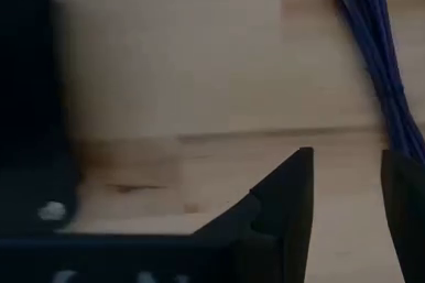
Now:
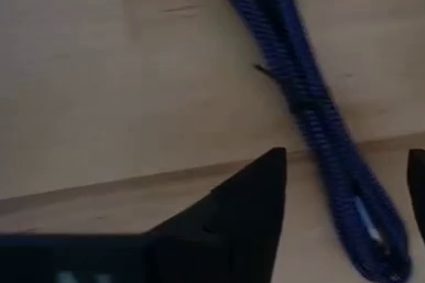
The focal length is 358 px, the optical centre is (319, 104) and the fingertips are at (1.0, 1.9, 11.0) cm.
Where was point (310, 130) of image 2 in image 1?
[391, 111]
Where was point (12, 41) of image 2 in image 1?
[211, 39]
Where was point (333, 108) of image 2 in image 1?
[405, 99]
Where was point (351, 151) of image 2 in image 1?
[413, 127]
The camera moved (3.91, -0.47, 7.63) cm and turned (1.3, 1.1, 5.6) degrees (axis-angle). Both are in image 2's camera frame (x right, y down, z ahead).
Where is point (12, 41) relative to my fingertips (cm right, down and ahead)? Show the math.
In image 1: (211, 39)
Lens distortion: small
With the camera's turn undone = (211, 39) rotated by (-1.3, -1.1, -5.6) degrees = (198, 58)
Disparity in x = 198 - 12 = 186 px
Pixels from centre = 198 - 319 = -121 px
Depth = (focal length · move right - pixels from centre · move ahead) / disparity = (358 · 3.91 - (-121) · 7.63) / 186 = (1399.78 - (-923.23)) / 186 = 2323.01 / 186 = 12.5 cm
Right of the camera ≈ -10.9 cm
Down from the camera ≈ -2.2 cm
Offset = (right, down, depth) - fingertips = (-10.9, -2.2, 12.5) - (1.0, 1.9, 11.0) = (-11.9, -4.1, 1.5) cm
Would the fingertips close on that exact spot? no
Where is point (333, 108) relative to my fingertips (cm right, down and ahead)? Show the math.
In image 1: (405, 99)
Lens distortion: small
With the camera's turn undone = (405, 99) rotated by (-1.3, -1.1, -5.6) degrees = (397, 99)
Disparity in x = 397 - 333 = 64 px
Pixels from centre = 397 - 319 = 78 px
Depth = (focal length · move right - pixels from centre · move ahead) / disparity = (358 · 3.91 - 78 · 7.63) / 64 = (1399.78 - 595.14) / 64 = 804.64 / 64 = 12.6 cm
Right of the camera = (x - centre x) · depth / focal length = (333 - 319) · 12.6 / 358 = 0.5 cm
Down from the camera = (y - centre y) · depth / focal length = (108 - 104) · 12.6 / 358 = 0.1 cm
Offset = (right, down, depth) - fingertips = (0.5, 0.1, 12.6) - (1.0, 1.9, 11.0) = (-0.5, -1.8, 1.6) cm
Would the fingertips close on that exact spot? no
